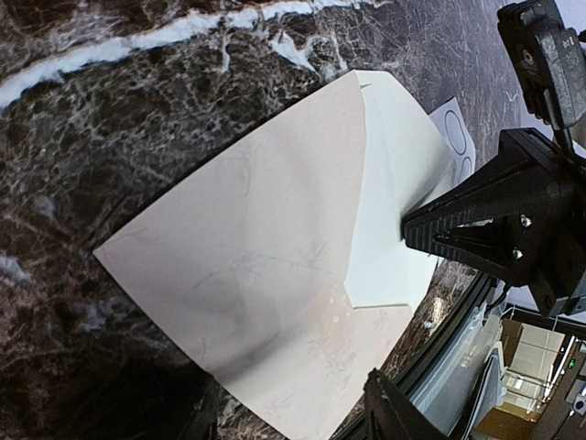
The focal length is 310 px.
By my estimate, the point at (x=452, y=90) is 19.5 centimeters from the camera.
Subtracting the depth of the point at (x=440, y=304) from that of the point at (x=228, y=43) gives -16.0 centimeters.
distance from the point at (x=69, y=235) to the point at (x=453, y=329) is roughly 34.8 centimeters
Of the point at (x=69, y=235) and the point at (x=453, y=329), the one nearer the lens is the point at (x=69, y=235).
